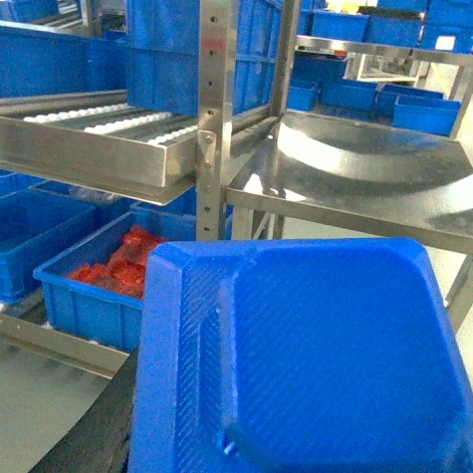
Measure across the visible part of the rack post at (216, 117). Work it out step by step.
True size ≈ 6.0 cm
Edge pixels: (198, 117), (231, 118)
Size in pixels = √((231 - 198)² + (118 - 117)²) = 33 px
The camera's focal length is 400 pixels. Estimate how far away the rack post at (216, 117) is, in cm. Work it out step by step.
Depth = focal length × true size / size in pixels = 400 × 6.0 / 33 = 72.7 cm
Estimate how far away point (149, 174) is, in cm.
68.1
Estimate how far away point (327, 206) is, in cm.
80.9
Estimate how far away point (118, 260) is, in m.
1.256
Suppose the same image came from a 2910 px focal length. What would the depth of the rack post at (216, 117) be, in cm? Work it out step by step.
Depth = focal length × true size / size in pixels = 2910 × 6.0 / 33 = 529.1 cm
